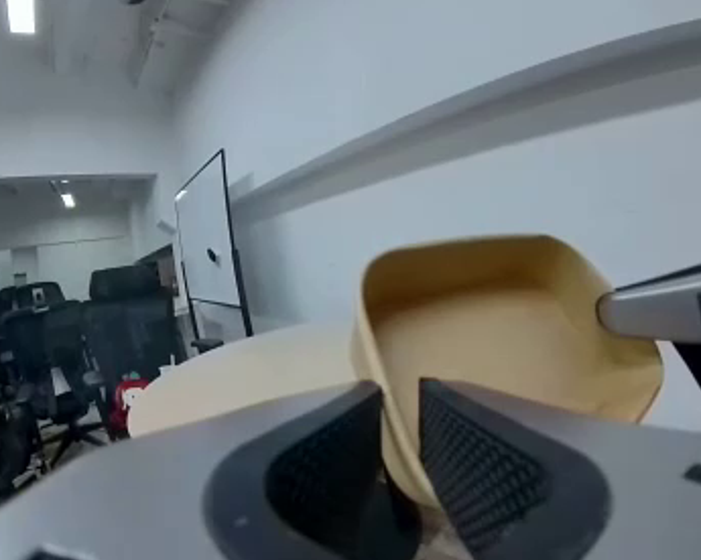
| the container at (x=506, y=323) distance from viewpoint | 16.8 centimetres. |
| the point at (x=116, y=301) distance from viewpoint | 144.2 centimetres. |
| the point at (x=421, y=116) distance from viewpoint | 93.6 centimetres. |
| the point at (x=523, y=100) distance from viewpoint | 76.8 centimetres. |
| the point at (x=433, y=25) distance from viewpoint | 77.8 centimetres. |
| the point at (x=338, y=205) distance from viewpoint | 147.2 centimetres. |
